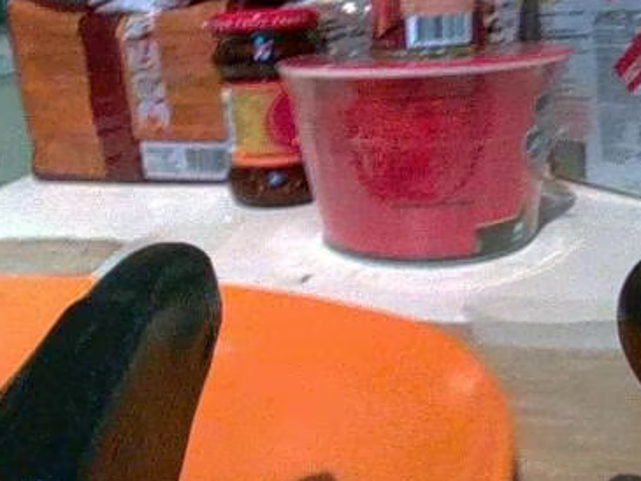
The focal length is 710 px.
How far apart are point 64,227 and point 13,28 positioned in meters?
0.16

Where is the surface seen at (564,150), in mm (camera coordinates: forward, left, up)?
(399, -141, 52)

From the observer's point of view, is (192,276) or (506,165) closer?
(192,276)

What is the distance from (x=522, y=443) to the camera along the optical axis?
172 millimetres

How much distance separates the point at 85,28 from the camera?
1.471 ft

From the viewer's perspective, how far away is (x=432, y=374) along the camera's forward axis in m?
0.18

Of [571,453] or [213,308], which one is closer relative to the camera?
[213,308]

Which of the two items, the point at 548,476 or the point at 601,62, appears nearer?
the point at 548,476

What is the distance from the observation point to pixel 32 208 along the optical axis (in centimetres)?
44.6

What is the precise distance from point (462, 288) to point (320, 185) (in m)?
0.08

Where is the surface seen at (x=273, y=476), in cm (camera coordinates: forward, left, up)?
(15.8, 1.0, -5.2)

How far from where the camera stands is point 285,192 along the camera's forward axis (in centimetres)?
40.0

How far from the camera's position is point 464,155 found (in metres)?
0.28

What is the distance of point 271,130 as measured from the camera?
389 millimetres

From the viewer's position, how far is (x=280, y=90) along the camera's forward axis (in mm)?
382

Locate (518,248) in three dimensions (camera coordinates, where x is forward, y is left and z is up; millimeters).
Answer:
(308, -87, -4)

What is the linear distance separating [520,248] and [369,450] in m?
0.17

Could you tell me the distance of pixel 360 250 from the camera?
1.014 ft

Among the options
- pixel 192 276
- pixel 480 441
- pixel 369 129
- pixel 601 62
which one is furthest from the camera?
pixel 601 62

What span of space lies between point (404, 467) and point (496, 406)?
0.03 metres

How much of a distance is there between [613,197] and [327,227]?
160 millimetres

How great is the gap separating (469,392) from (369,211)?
0.14 m

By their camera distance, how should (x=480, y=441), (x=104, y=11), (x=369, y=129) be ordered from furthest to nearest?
(x=104, y=11) > (x=369, y=129) > (x=480, y=441)
